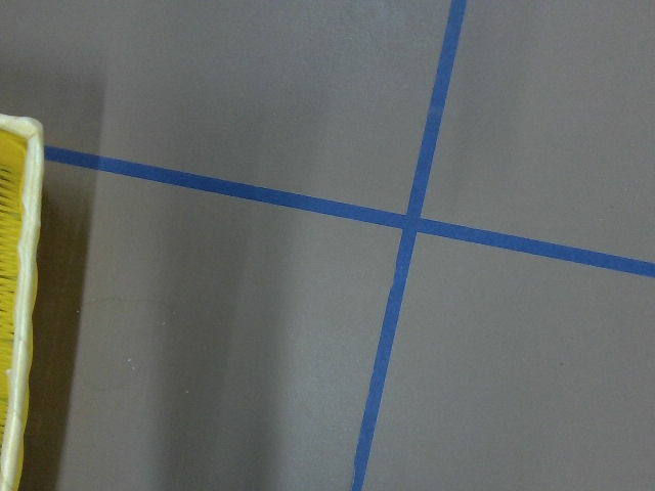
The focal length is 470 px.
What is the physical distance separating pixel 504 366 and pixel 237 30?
302 millimetres

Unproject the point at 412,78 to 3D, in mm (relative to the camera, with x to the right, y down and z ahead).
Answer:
(58, -113, 323)

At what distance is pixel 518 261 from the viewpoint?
334 mm

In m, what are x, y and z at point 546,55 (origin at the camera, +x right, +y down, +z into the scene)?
(0.149, -0.128, 0.321)

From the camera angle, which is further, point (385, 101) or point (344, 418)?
point (344, 418)

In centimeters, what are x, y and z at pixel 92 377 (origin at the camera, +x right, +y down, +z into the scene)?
(-17.0, 9.7, 34.1)

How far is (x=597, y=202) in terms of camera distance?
1.083 feet

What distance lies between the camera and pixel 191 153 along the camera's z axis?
1.077 feet

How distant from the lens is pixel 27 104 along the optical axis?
0.326 m

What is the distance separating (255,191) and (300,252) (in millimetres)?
53

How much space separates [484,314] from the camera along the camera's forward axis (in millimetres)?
338

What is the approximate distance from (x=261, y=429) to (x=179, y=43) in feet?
0.915

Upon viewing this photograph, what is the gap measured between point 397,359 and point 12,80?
0.333 metres

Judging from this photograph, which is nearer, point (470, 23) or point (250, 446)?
point (470, 23)

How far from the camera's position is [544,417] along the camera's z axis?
34.5 cm

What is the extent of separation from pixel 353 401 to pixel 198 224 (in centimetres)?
17.0

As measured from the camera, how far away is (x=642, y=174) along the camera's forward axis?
0.328 m

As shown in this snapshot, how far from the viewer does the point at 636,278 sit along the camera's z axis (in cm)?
33.6

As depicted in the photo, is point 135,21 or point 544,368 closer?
point 135,21

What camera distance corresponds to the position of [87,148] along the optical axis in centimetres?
32.8

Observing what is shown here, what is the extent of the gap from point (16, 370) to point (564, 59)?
395mm
